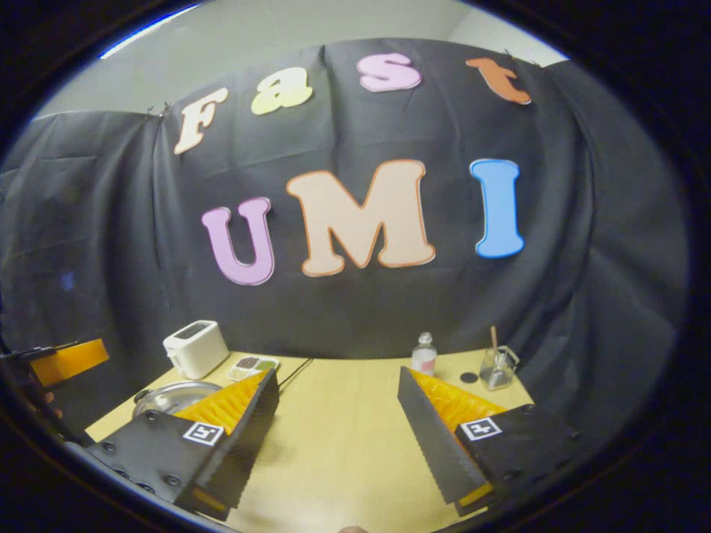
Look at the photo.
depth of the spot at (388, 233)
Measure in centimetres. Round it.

61 centimetres

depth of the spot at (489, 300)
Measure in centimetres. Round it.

62 centimetres

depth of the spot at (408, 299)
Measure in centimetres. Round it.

65 centimetres

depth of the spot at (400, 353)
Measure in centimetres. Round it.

70 centimetres

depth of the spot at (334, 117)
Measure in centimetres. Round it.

56 centimetres

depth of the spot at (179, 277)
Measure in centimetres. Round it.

74 centimetres

